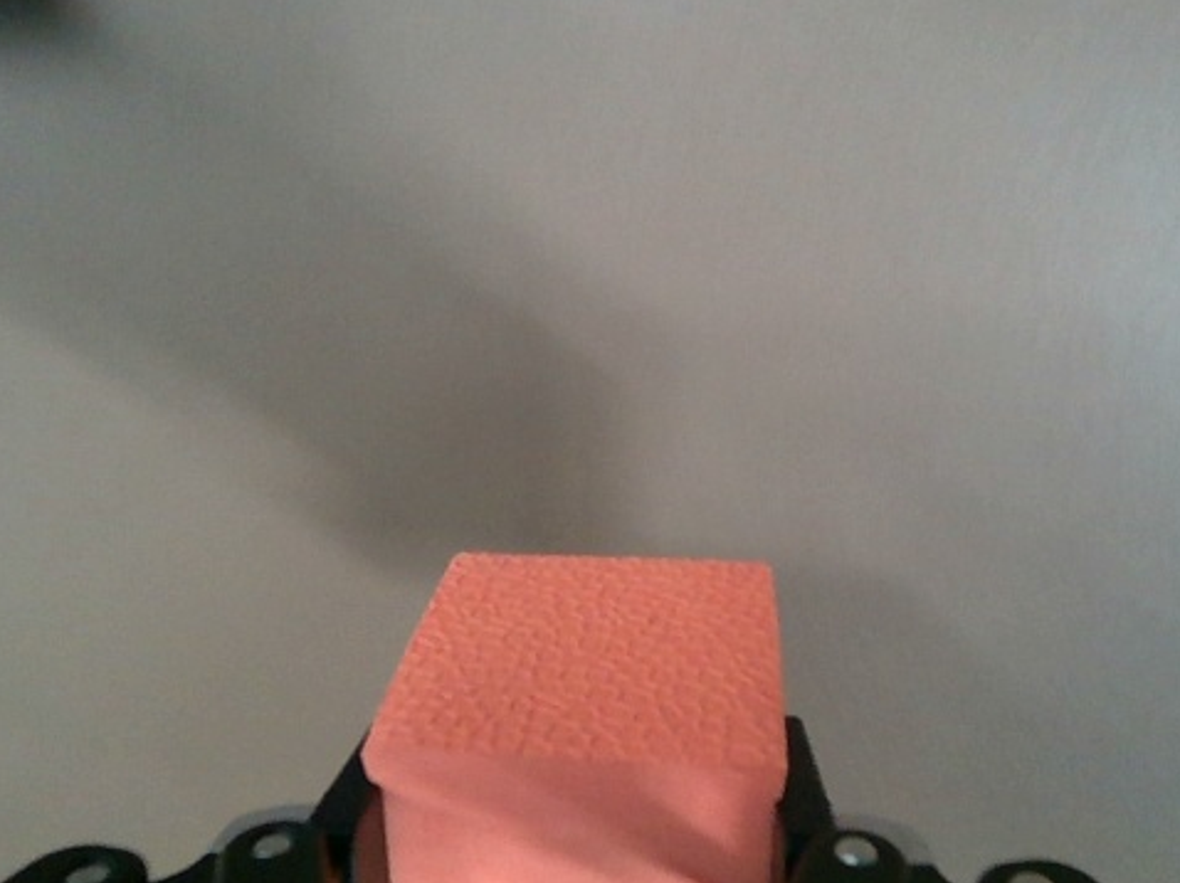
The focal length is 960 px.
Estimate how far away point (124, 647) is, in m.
0.295
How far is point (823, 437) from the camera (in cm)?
24.4
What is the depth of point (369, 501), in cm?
26.7
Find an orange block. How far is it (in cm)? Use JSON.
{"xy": [573, 753], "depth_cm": 13.2}
